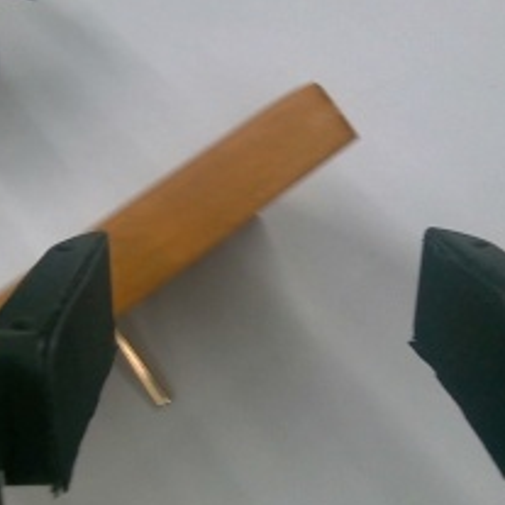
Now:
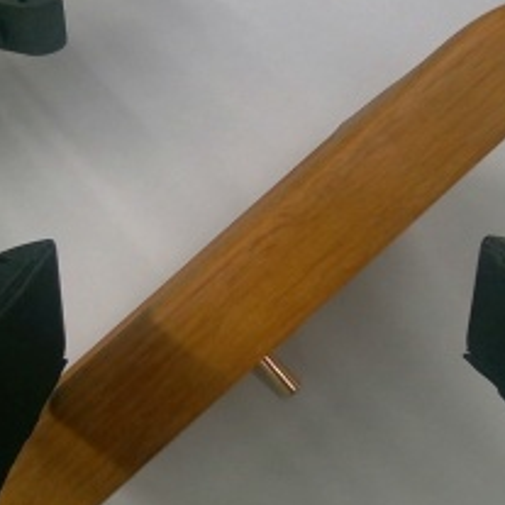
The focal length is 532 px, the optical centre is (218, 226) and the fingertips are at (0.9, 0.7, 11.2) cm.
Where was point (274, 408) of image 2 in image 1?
[146, 421]
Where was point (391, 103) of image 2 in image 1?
[225, 143]
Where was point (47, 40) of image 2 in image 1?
out of view
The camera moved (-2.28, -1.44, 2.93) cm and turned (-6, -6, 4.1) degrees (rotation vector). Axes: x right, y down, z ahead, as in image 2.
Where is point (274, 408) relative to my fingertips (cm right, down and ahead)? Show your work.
Match in image 1: (146, 421)
Lens distortion: small
Without the rotation = (146, 421) rotated by (6, 6, -4.1) degrees = (215, 361)
Disparity in x = 215 - 274 = -59 px
Pixels from centre = 215 - 218 = -3 px
Depth = (focal length * move right - pixels from centre * move ahead) / disparity = (532 * (-2.28) - (-3) * 2.93) / (-59) = (-1212.96 - (-8.79)) / (-59) = -1204.17 / (-59) = 20.4 cm
Right of the camera = (x - centre x) * depth / focal length = (274 - 218) * 20.4 / 532 = 2.1 cm
Down from the camera = (y - centre y) * depth / focal length = (408 - 226) * 20.4 / 532 = 7.0 cm
Offset = (right, down, depth) - fingertips = (2.1, 7.0, 20.4) - (0.9, 0.7, 11.2) = (1.2, 6.3, 9.2) cm
Between the fingers? no
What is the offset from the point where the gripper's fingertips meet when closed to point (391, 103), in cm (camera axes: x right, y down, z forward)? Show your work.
Match in image 1: (225, 143)
Lens distortion: small
Without the rotation = (225, 143) rotated by (6, 6, -4.1) degrees = (274, 82)
Disparity in x = 274 - 391 = -117 px
Pixels from centre = 274 - 218 = 56 px
Depth = (focal length * move right - pixels from centre * move ahead) / disparity = (532 * (-2.28) - 56 * 2.93) / (-117) = (-1212.96 - 164.08) / (-117) = -1377.04 / (-117) = 11.8 cm
Right of the camera = (x - centre x) * depth / focal length = (391 - 218) * 11.8 / 532 = 3.8 cm
Down from the camera = (y - centre y) * depth / focal length = (103 - 226) * 11.8 / 532 = -2.7 cm
Offset = (right, down, depth) - fingertips = (3.8, -2.7, 11.8) - (0.9, 0.7, 11.2) = (2.9, -3.4, 0.6) cm
Between the fingers? no
